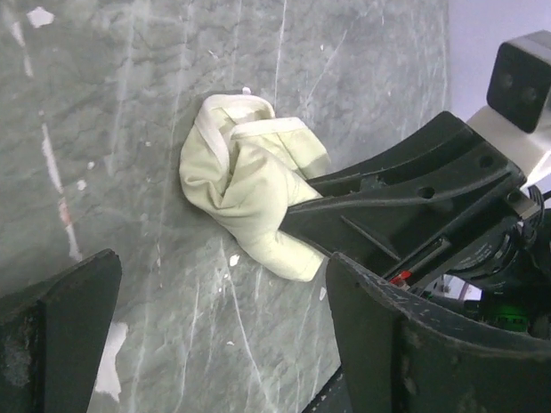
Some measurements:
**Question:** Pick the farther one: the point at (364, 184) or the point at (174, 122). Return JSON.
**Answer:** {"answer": "point at (364, 184)"}

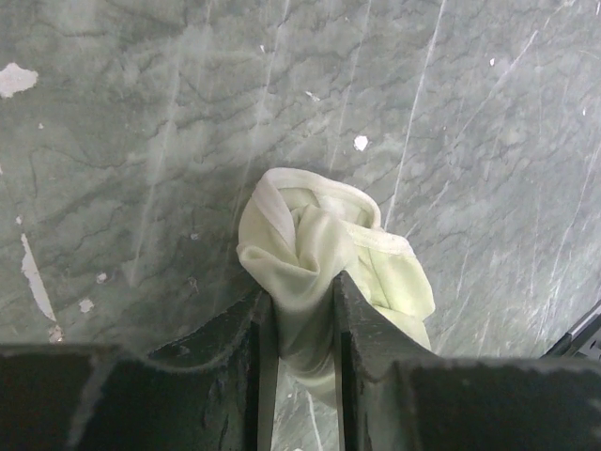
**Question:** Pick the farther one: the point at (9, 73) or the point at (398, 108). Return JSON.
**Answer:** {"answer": "point at (398, 108)"}

